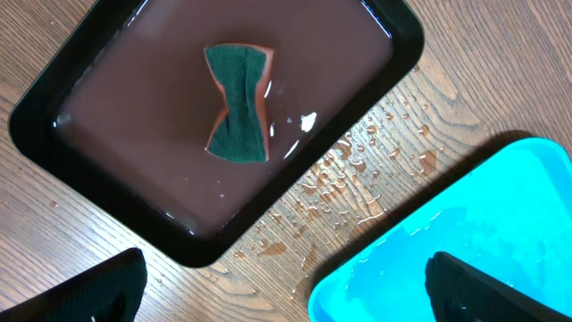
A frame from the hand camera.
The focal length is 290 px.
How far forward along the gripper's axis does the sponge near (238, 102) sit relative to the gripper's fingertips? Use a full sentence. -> The approach-axis offset between the TCP and the sponge near (238, 102) is 5.9 inches.
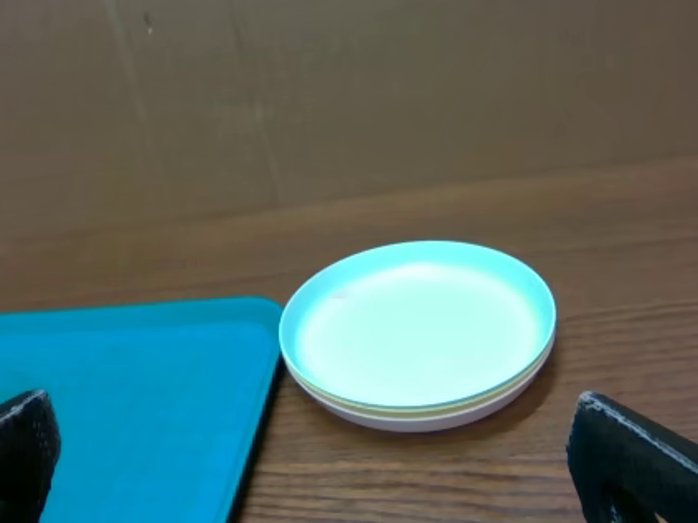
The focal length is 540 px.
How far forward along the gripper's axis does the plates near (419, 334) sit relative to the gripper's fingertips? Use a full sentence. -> The approach-axis offset between the TCP and the plates near (419, 334) is 9.3 inches.
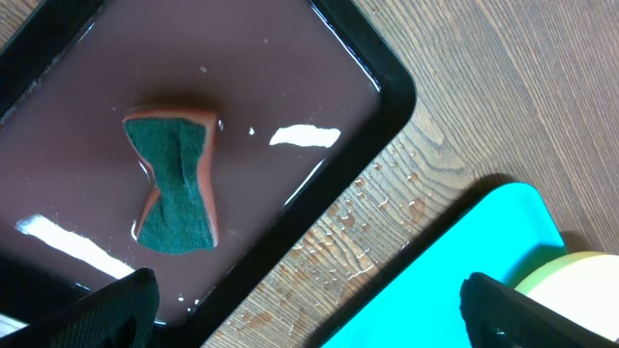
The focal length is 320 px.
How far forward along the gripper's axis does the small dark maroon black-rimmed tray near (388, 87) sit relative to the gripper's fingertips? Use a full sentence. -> The approach-axis offset between the TCP and the small dark maroon black-rimmed tray near (388, 87) is 6.6 inches.
